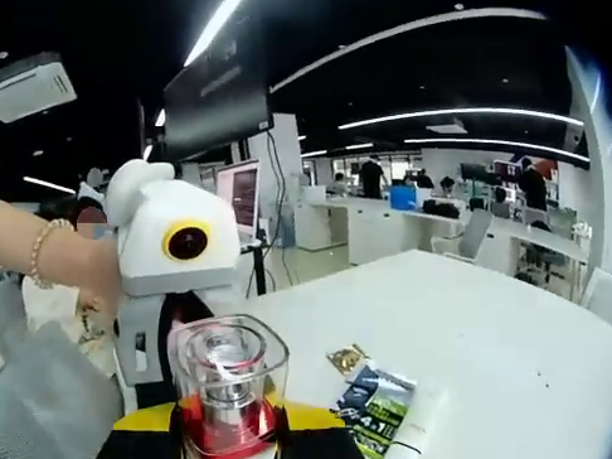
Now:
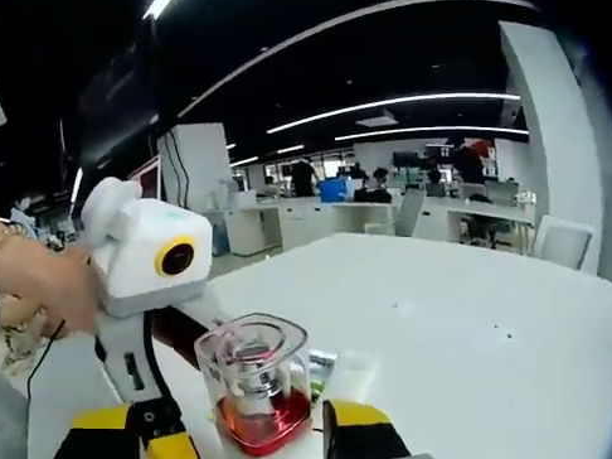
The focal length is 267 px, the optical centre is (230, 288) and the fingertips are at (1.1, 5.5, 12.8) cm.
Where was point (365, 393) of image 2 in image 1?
[435, 420]
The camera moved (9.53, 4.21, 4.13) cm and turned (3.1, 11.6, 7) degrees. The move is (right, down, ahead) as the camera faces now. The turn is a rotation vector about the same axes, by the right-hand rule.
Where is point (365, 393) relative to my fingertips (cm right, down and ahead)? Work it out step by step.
Match in image 1: (435, 420)
Lens distortion: too large to triangulate
Depth ≈ 25.1 cm
Right of the camera ≈ 15.0 cm
Down from the camera ≈ 11.5 cm
Offset = (right, down, depth) - fingertips = (15.0, 11.5, 25.1) - (1.1, 5.5, 12.8) = (13.9, 6.0, 12.3) cm
If I closed now, would that point be between the fingertips? no
